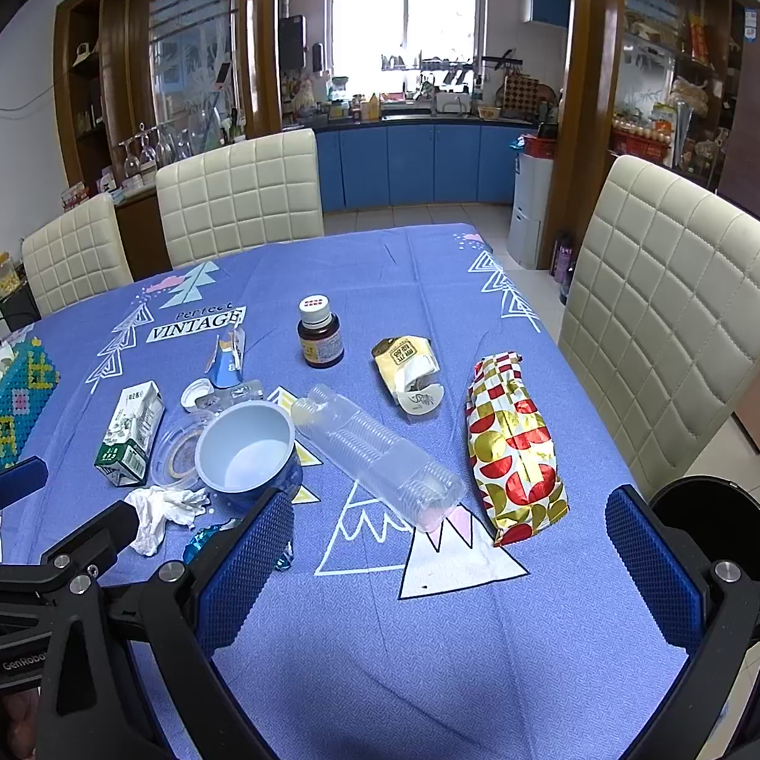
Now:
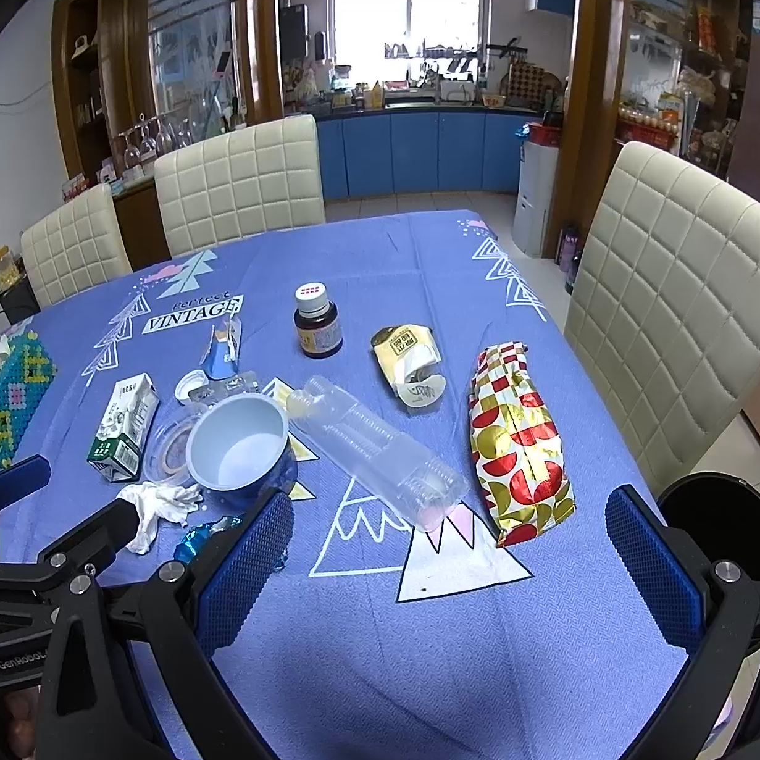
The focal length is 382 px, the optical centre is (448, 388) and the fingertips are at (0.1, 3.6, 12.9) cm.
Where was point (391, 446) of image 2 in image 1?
[392, 450]
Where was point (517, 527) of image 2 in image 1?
[512, 527]
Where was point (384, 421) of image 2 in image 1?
[385, 427]
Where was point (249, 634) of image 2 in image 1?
[253, 633]
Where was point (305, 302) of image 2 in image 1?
[309, 313]
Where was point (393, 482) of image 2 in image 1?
[394, 484]
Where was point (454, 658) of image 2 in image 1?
[454, 652]
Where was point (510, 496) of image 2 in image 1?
[506, 497]
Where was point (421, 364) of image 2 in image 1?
[421, 373]
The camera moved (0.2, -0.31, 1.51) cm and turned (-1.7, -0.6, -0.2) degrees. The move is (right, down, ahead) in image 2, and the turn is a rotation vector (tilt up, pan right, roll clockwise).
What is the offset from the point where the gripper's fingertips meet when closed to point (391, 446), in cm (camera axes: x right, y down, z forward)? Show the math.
Match in image 1: (392, 450)
Lens distortion: small
Corrected for the turn = (392, 450) rotated by (1.7, 0.6, 0.2) degrees = (396, 438)
Parallax in y = 438 − 446 = -8 px, too small to triangulate
Depth by eye ≈ 27.8 cm
Right of the camera = (x − centre x) × depth ÷ focal length = (391 − 448) × 27.8 ÷ 382 = -4.1 cm
Down from the camera = (y − centre y) × depth ÷ focal length = (446 − 388) × 27.8 ÷ 382 = 4.2 cm
From the fingertips = (right, down, depth) − fingertips = (-4.1, 4.2, 27.8) − (0.1, 3.6, 12.9) = (-4.2, 0.6, 14.9) cm
Would closing now pinch that exact spot? no
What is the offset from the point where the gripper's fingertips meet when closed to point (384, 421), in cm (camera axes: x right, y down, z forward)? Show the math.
Match in image 1: (385, 427)
Lens distortion: small
Corrected for the turn = (385, 427) rotated by (1.7, 0.6, 0.2) degrees = (389, 415)
Parallax in y = 415 − 421 = -6 px, too small to triangulate
Depth by eye ≈ 29.8 cm
Right of the camera = (x − centre x) × depth ÷ focal length = (384 − 448) × 29.8 ÷ 382 = -5.0 cm
Down from the camera = (y − centre y) × depth ÷ focal length = (421 − 388) × 29.8 ÷ 382 = 2.6 cm
From the fingertips = (right, down, depth) − fingertips = (-5.0, 2.6, 29.8) − (0.1, 3.6, 12.9) = (-5.1, -1.0, 16.9) cm
Would closing now pinch that exact spot? no
